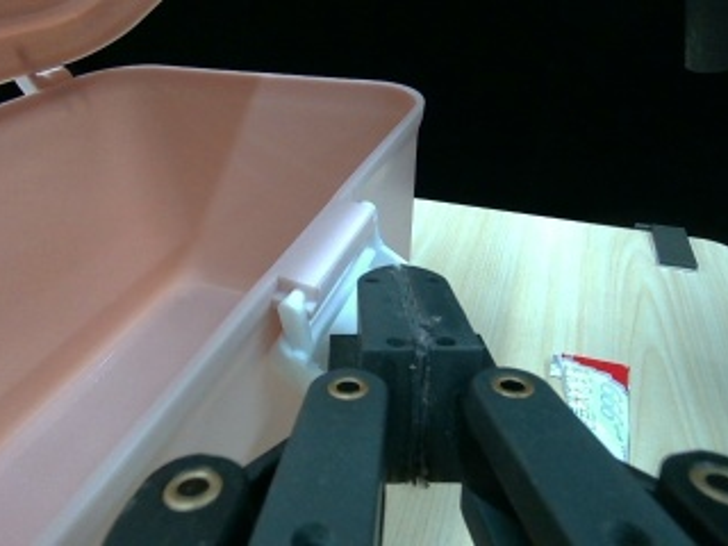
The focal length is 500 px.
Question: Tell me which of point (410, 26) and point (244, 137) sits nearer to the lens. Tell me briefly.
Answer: Point (244, 137), I think.

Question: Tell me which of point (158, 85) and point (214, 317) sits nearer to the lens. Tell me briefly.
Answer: Point (158, 85), I think.

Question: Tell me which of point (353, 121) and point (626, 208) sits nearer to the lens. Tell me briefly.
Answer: Point (353, 121), I think.

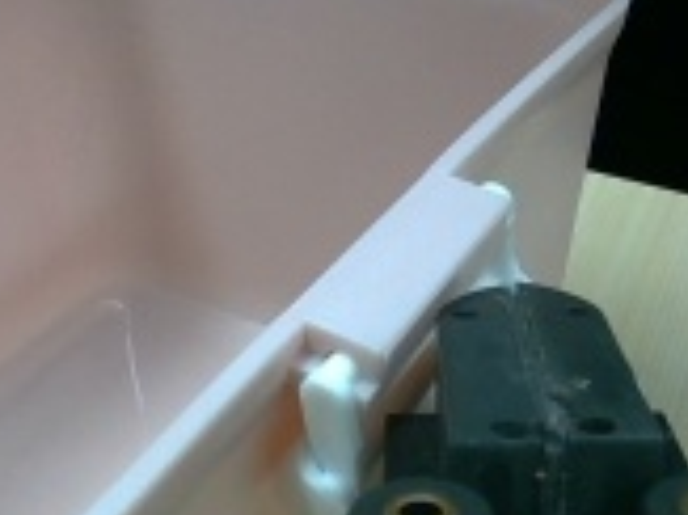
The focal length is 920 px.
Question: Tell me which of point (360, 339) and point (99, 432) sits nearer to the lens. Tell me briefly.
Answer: Point (360, 339), I think.

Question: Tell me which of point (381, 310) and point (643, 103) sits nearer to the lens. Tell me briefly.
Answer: Point (381, 310), I think.

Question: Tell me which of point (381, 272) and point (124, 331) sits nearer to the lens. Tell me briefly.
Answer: Point (381, 272), I think.

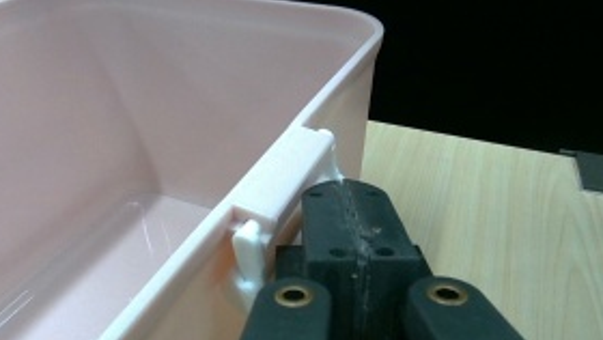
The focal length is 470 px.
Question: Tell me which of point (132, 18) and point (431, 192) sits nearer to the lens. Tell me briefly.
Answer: Point (132, 18), I think.

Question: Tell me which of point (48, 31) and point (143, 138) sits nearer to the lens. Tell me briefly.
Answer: Point (48, 31), I think.

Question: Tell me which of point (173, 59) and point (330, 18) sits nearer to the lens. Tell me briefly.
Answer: Point (330, 18), I think.

